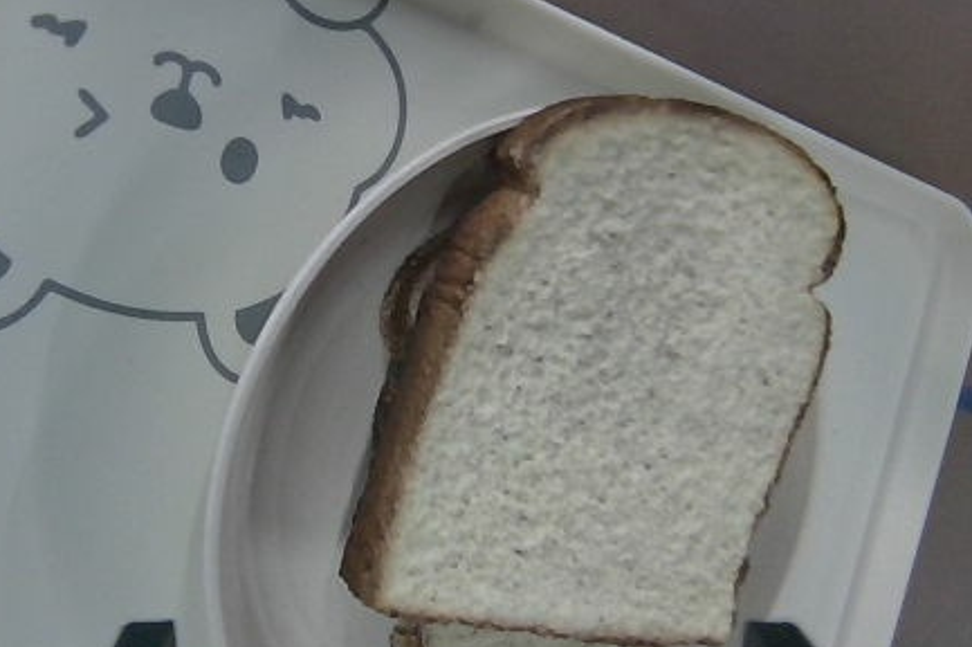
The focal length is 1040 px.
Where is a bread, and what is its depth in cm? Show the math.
Pixel: (602, 380)
Edge pixels: (517, 627), (695, 103)
Size in pixels = √((695 − 517)² + (627 − 103)²) = 553 px
Actual size ≈ 13.4 cm
Distance = focal length × actual size / size in pixels = 1040 × 13.4 / 553 = 25.2 cm
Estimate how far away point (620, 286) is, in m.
0.25
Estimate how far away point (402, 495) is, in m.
0.24
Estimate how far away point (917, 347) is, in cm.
37.8
